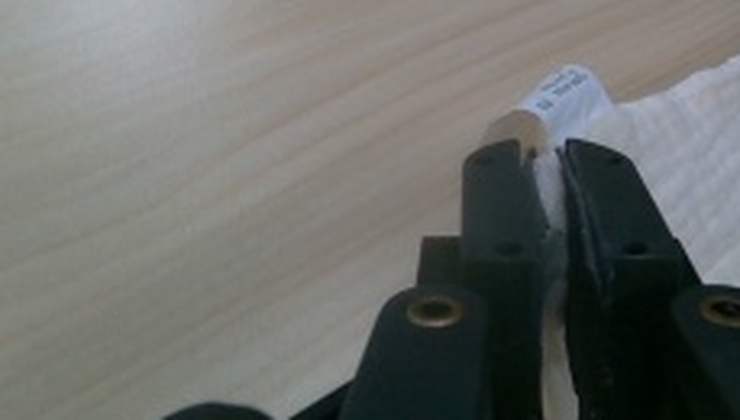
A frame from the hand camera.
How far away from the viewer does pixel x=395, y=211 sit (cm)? 19.5 cm
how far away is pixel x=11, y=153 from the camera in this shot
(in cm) 19.3 cm
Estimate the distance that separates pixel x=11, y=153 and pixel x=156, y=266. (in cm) 5.2 cm
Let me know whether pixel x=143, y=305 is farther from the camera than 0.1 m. yes
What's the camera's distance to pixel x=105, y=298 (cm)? 17.2 cm
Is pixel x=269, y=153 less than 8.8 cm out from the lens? no
